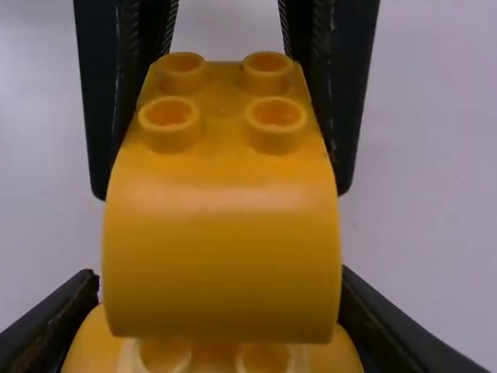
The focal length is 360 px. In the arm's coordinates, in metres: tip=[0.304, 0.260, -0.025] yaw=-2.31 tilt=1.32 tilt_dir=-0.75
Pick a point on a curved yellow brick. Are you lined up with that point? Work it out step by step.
Curved yellow brick: pixel (219, 245)
Going straight down, the gripper lands at: (213, 288)
Offset right in the picture ≈ -0.002 m
Offset up in the picture ≈ -0.020 m (measured in the arm's xy plane; from this camera angle, the point appears above the landing spot)
Picture right, in the arm's axes = (cos(yaw), sin(yaw)) = (cos(-2.31), sin(-2.31)) = (-0.674, -0.739)
Picture up, in the arm's axes = (-sin(yaw), cos(yaw)) = (0.739, -0.674)
Move = offset right × picture right + offset up × picture up = -0.002 × (-0.674, -0.739) + (-0.020) × (0.739, -0.674) = (-0.013, 0.015) m
New position = tip + move = (0.304, 0.260) + (-0.013, 0.015) = (0.291, 0.275) m
Distance to move = √((-0.013)² + 0.015²) = 0.01985 m
Lined up (within 0.02 m)? 0.01985 < 0.02, so yes
